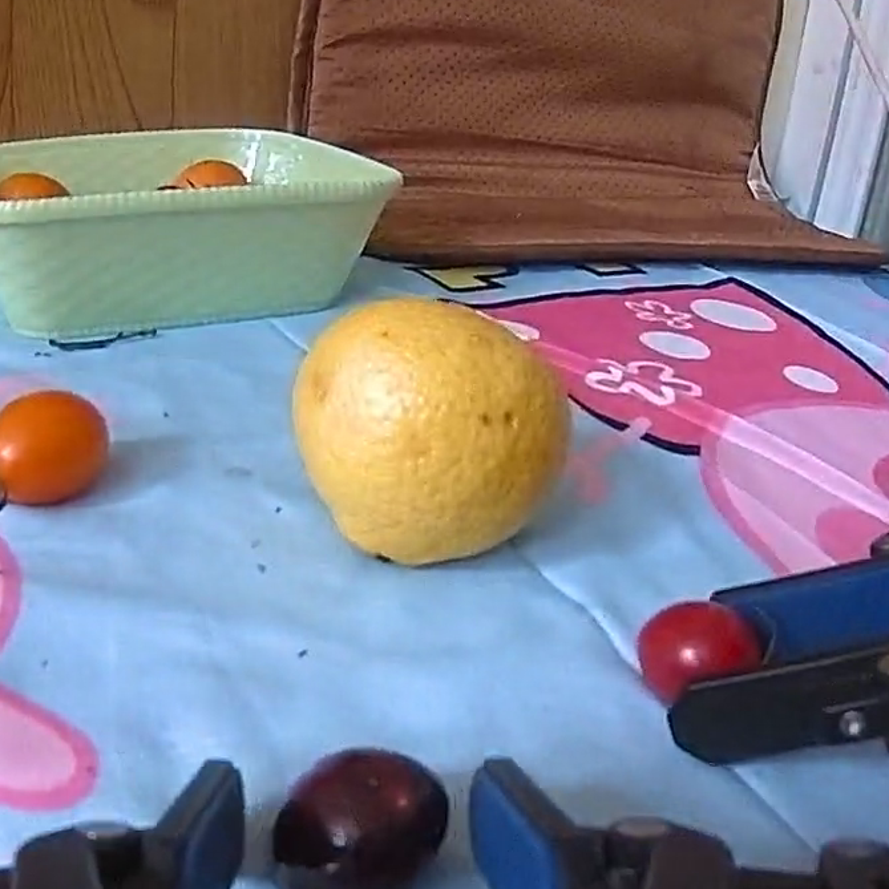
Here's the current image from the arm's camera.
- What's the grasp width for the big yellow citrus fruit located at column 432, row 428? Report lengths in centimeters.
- 6.1 centimeters
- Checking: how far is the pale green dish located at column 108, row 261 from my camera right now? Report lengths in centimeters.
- 32.4 centimeters
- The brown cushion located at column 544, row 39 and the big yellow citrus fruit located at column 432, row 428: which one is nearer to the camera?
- The big yellow citrus fruit
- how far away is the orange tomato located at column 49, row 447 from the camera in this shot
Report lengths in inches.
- 9.3 inches
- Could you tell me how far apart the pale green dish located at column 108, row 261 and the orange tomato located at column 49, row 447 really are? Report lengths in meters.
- 0.116 meters
